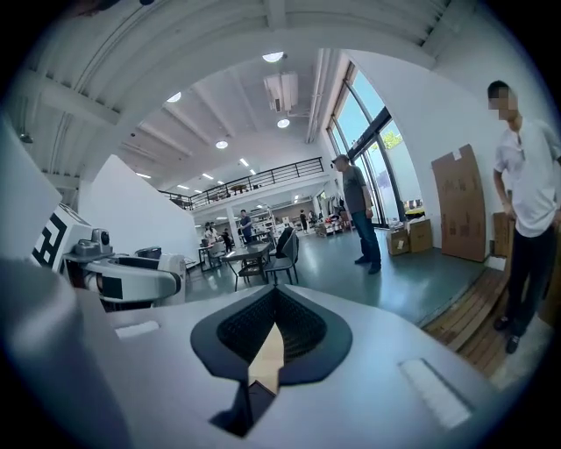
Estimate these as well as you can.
the spot at 280,171 depth from viewpoint = 19 feet
camera-to-spot at 372,257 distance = 5 feet
the spot at 339,261 camera range = 7 feet
the spot at 361,120 depth (from camera) = 9 feet
